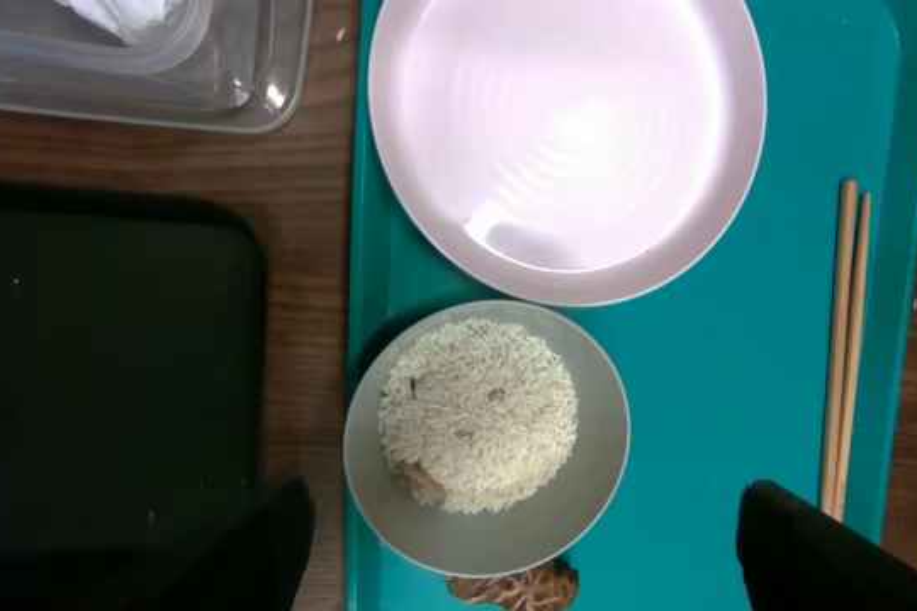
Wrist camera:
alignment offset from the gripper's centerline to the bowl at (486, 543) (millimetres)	18 to the left / 136 down
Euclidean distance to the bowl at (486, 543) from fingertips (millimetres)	175
